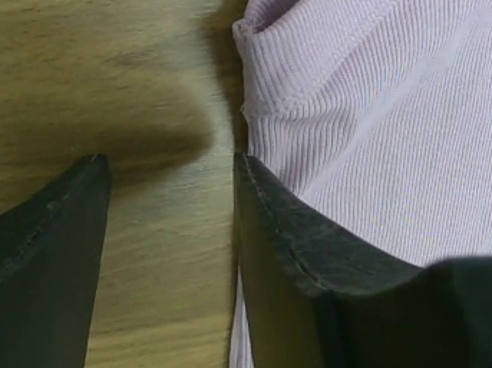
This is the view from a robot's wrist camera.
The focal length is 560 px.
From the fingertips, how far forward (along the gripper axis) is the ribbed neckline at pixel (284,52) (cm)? 1.9 cm in the pointing direction.
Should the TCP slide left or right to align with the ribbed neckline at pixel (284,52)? Right for the ribbed neckline at pixel (284,52).
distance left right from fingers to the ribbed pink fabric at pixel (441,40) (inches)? Roughly 3.3 in to the right.
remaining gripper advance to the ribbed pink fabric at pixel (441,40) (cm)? Approximately 4.2 cm.
